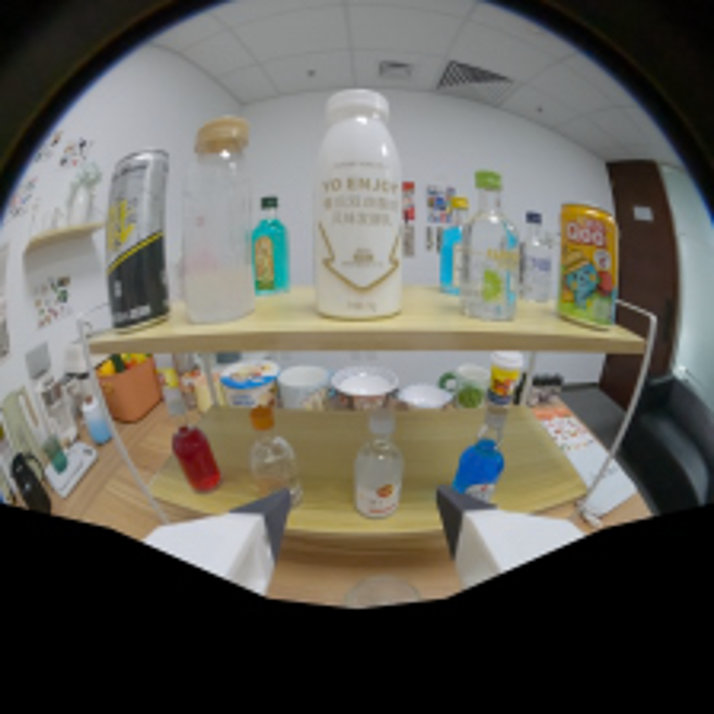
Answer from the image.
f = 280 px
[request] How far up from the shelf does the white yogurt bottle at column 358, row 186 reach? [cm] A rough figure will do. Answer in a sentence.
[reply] As it sits, the white yogurt bottle at column 358, row 186 is 29 cm tall.
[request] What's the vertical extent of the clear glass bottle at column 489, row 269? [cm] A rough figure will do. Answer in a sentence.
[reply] As it sits, the clear glass bottle at column 489, row 269 is 26 cm tall.
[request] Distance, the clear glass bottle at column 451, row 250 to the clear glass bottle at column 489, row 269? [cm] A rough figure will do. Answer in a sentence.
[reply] The straight-line distance between the clear glass bottle at column 451, row 250 and the clear glass bottle at column 489, row 269 is 10 cm.
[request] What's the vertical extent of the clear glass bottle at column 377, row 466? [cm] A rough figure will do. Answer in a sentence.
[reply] As it sits, the clear glass bottle at column 377, row 466 is 10 cm tall.
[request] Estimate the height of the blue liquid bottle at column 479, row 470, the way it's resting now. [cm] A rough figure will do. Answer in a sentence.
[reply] The blue liquid bottle at column 479, row 470 stands 7 cm high.
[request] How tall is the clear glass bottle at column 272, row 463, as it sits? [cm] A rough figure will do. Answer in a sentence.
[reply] The clear glass bottle at column 272, row 463 stands 10 cm high.
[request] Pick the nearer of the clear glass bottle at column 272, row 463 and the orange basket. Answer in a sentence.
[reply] For the clear glass bottle at column 272, row 463 versus the orange basket, closer to the camera is the clear glass bottle.
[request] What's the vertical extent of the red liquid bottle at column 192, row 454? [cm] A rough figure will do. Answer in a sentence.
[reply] As it sits, the red liquid bottle at column 192, row 454 is 7 cm tall.
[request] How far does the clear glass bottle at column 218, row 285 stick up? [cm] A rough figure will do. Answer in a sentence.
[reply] As it sits, the clear glass bottle at column 218, row 285 is 29 cm tall.
